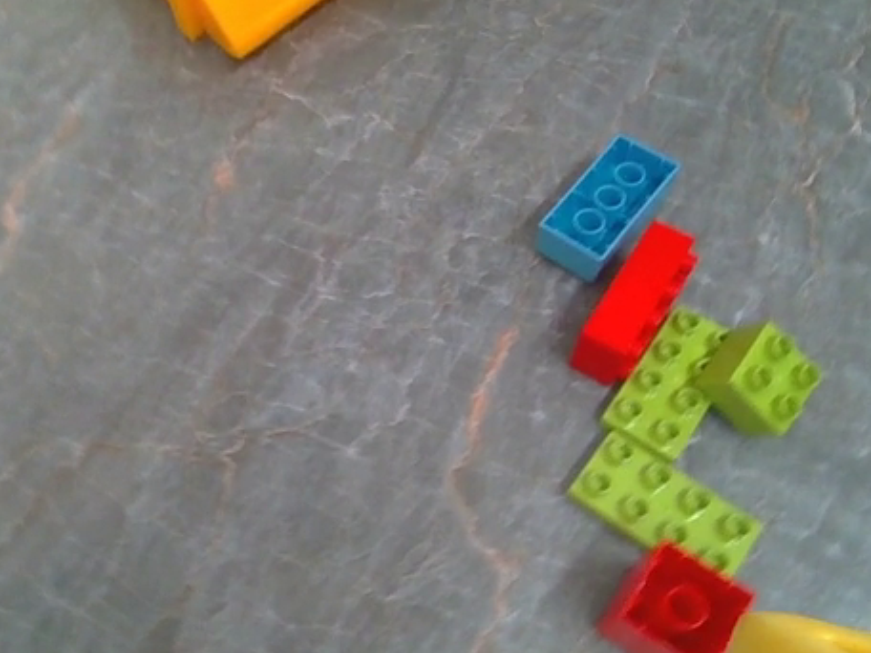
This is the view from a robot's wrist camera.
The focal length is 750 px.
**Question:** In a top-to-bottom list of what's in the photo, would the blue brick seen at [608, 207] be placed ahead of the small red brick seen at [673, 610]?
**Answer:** Yes

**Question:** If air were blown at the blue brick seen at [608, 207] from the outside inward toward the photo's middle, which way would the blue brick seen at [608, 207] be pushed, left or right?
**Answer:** Left

